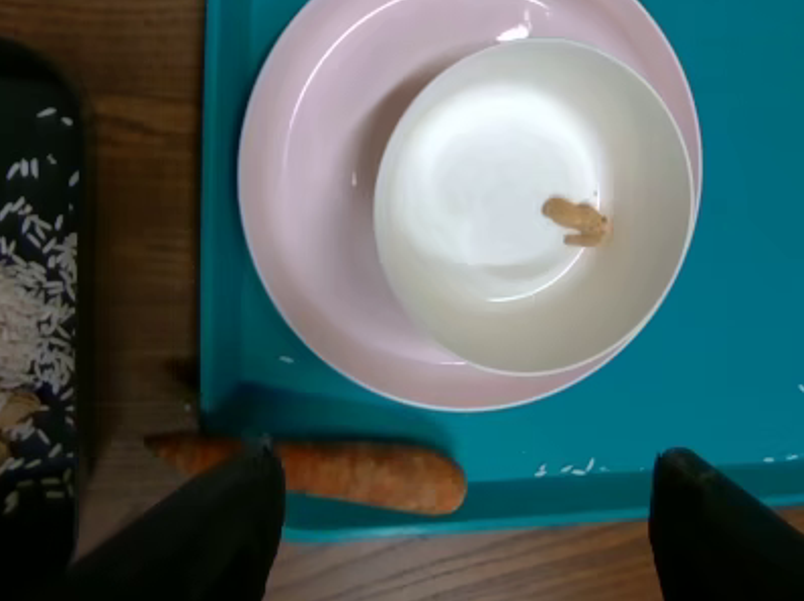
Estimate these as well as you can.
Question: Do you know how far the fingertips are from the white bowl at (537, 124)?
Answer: Something like 19 cm.

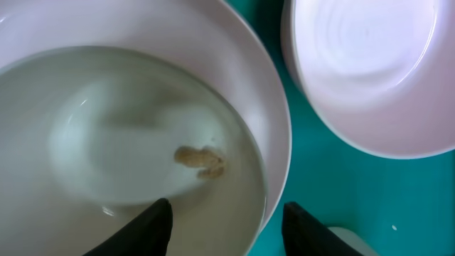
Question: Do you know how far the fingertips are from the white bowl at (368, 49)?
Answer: Something like 12 cm.

